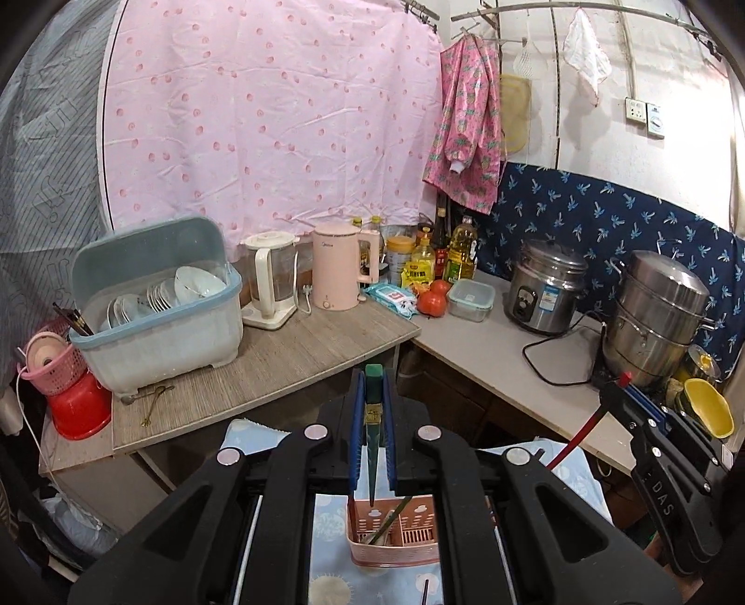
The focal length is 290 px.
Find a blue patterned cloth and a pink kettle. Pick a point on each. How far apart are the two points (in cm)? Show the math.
Blue patterned cloth: pixel (601, 219), depth ~ 73.9 cm
Pink kettle: pixel (337, 276), depth ~ 80.3 cm
Gap across the image ~ 92.8 cm
Depth gap = 80.3 - 73.9 = 6.4 cm
Straight-line distance = sqrt(gap across the image**2 + depth gap**2) = sqrt(92.8**2 + 6.4**2) = 93.0 cm
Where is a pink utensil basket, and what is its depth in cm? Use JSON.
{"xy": [412, 534], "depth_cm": 31.8}
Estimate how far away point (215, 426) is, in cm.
49.5
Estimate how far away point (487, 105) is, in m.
0.855
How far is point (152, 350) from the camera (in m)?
0.430
